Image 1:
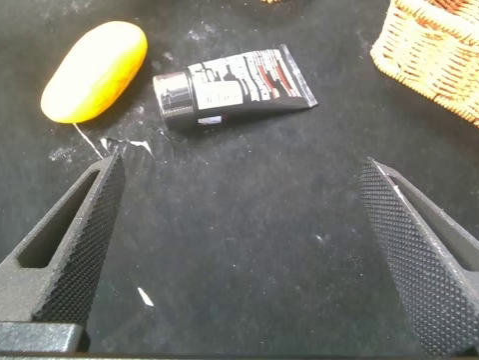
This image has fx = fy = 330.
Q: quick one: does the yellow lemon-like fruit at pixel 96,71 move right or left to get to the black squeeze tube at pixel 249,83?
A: right
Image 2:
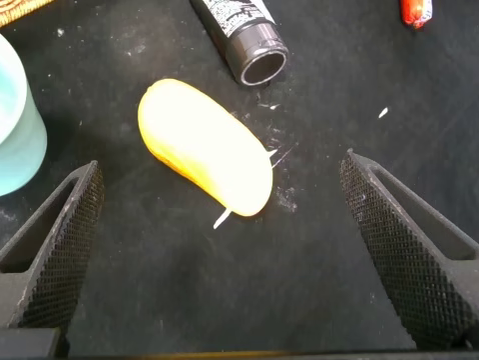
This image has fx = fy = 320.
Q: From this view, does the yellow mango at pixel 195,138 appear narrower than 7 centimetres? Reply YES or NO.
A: YES
